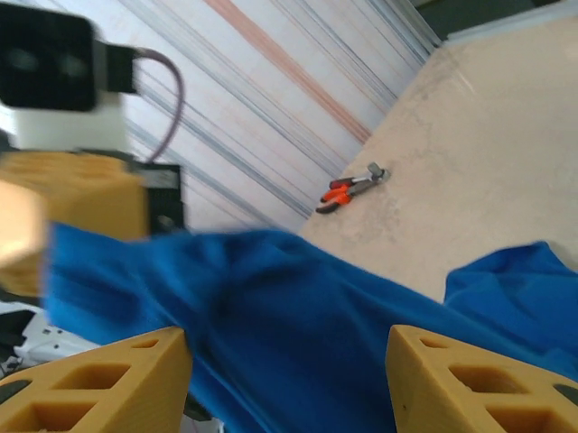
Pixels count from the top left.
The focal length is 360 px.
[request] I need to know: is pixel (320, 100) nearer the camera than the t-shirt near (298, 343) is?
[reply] no
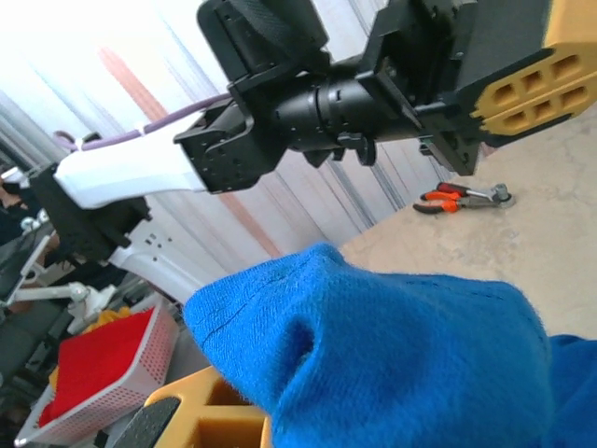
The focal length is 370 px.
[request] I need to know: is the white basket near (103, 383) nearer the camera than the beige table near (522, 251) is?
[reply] no
